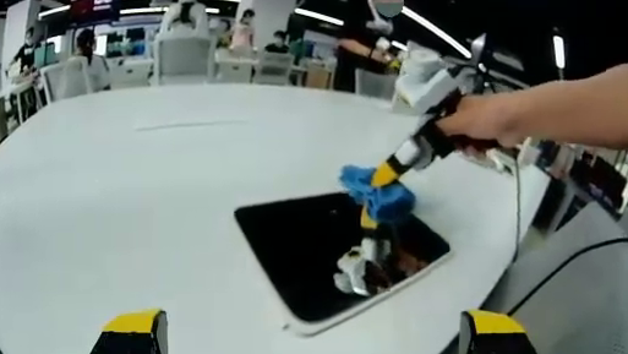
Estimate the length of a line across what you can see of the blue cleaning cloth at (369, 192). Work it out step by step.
Real size ≈ 11.5 cm
Edges: (340, 177), (409, 213)
Size in the image = √((409 − 340)² + (213 − 177)²) = 78 px
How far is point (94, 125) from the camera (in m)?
0.459
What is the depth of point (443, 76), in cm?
25.1
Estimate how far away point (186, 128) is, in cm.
50.9
